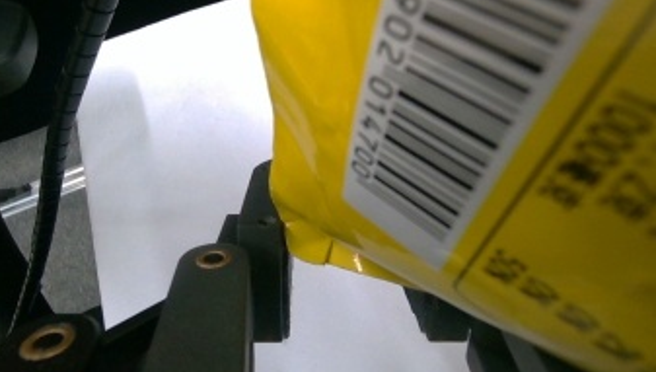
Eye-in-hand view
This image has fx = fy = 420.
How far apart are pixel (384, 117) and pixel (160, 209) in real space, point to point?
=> 20.5 cm
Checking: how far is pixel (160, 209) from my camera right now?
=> 23.4 cm
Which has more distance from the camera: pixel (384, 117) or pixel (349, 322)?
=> Pixel (349, 322)
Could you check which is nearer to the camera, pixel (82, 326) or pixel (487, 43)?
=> Pixel (487, 43)
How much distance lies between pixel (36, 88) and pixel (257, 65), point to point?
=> 90.7 cm
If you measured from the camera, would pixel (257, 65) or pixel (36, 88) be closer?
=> Pixel (257, 65)
